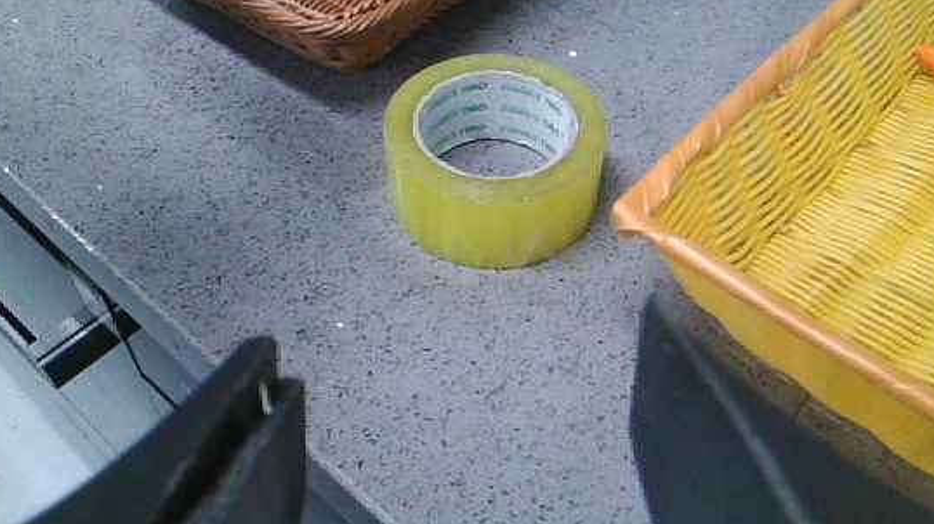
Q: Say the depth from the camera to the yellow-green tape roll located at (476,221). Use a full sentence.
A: From where the picture was taken, the yellow-green tape roll located at (476,221) is about 39.5 centimetres away.
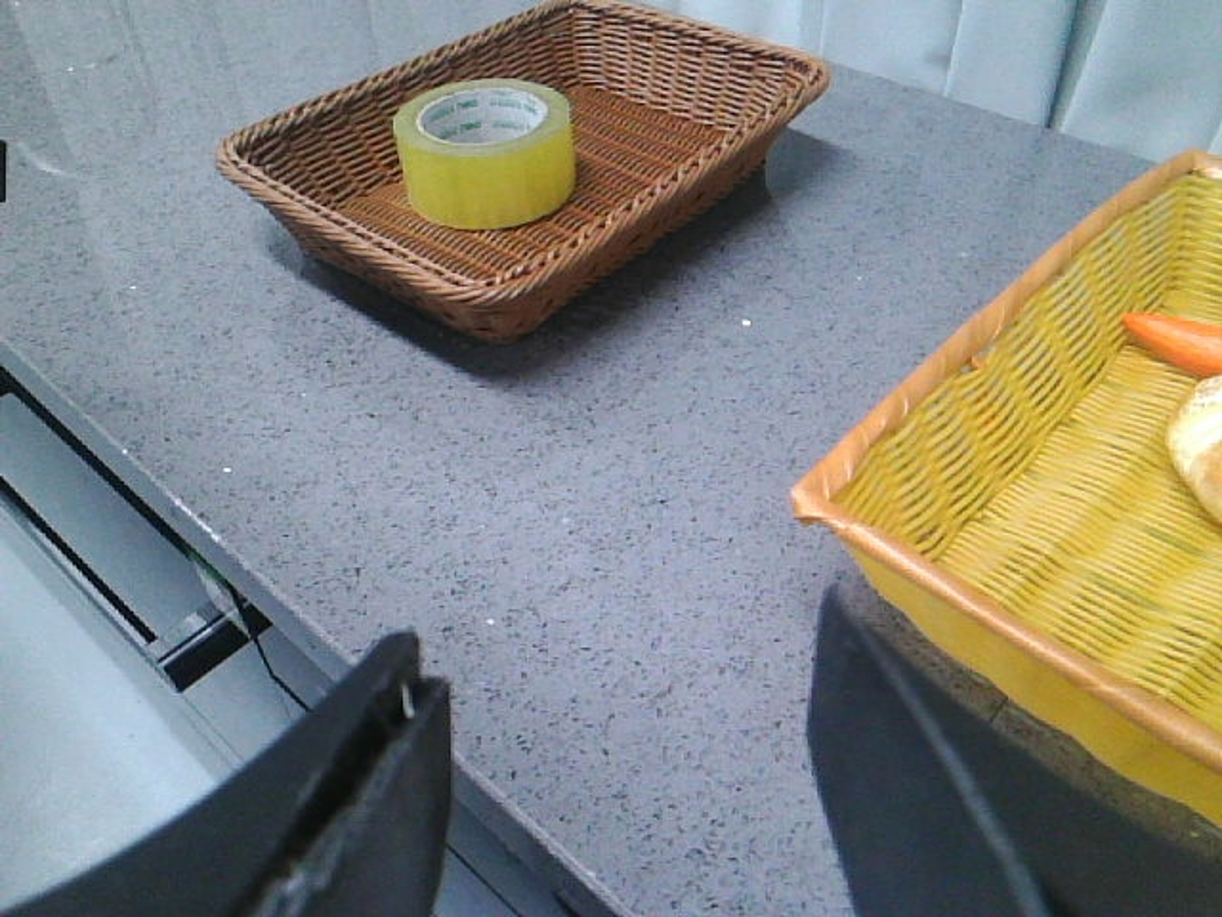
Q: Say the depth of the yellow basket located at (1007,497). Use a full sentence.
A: From where the picture was taken, the yellow basket located at (1007,497) is about 42.1 centimetres away.
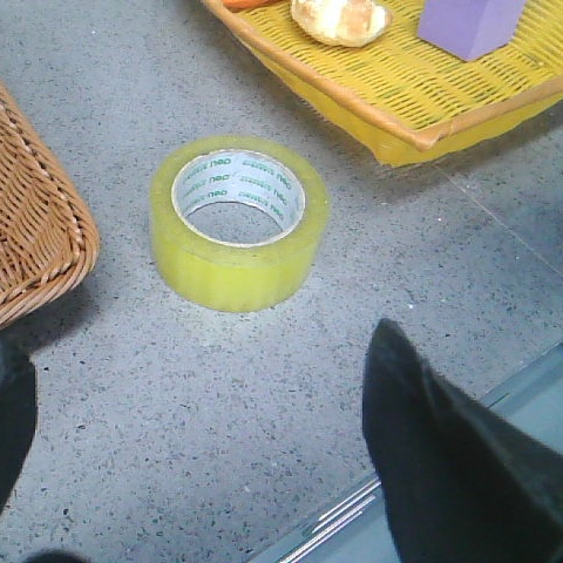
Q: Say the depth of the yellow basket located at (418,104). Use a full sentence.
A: From where the picture was taken, the yellow basket located at (418,104) is about 46.7 centimetres away.
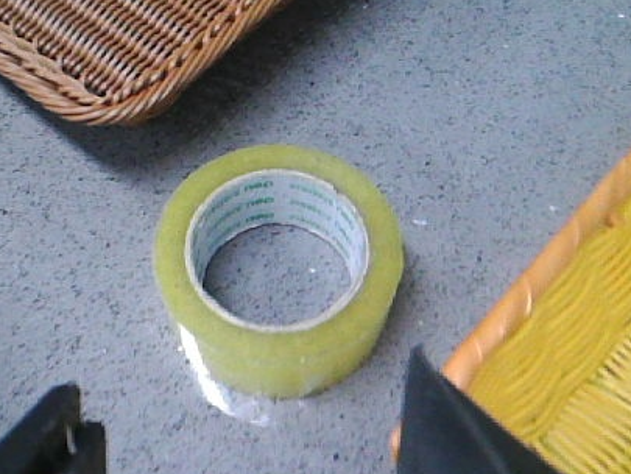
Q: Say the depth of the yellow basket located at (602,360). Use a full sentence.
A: From where the picture was taken, the yellow basket located at (602,360) is about 33.9 centimetres away.
